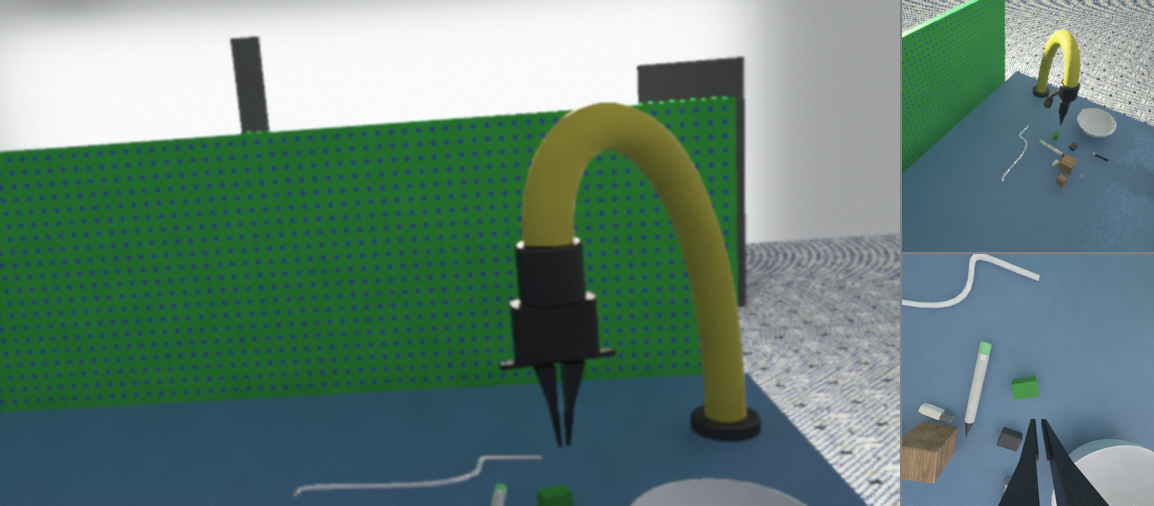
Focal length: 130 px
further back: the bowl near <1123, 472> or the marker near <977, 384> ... The bowl.
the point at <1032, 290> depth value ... 16.0 cm.
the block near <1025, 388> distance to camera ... 16.4 cm.
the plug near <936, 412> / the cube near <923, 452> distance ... 5.0 cm.
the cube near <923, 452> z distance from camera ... 15.7 cm.
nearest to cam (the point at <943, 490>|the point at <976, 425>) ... The point at <976, 425>.
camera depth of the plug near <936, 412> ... 18.6 cm.
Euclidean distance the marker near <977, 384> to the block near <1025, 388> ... 6.7 cm.
